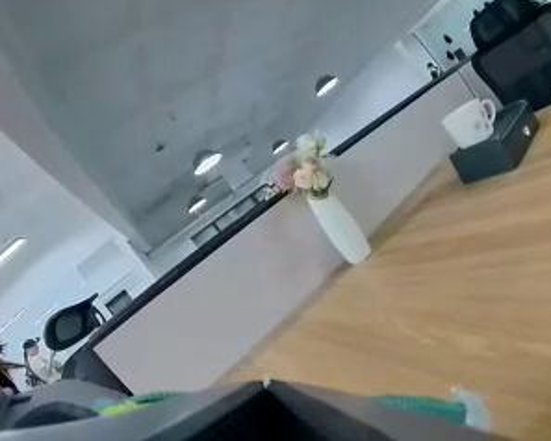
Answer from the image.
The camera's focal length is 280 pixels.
The photo places the point at x=360, y=45 at a depth of five hundred seventeen centimetres.
Relative to the camera, the point at x=392, y=302 sits at a depth of forty-one centimetres.
The point at x=394, y=4 has a depth from the camera of four hundred thirty centimetres.
Between the point at x=483, y=49 and the point at x=192, y=130, the lens is nearest to the point at x=483, y=49.
Between the point at x=167, y=332 and the point at x=73, y=25, the greater distance from the camera belongs to the point at x=73, y=25.
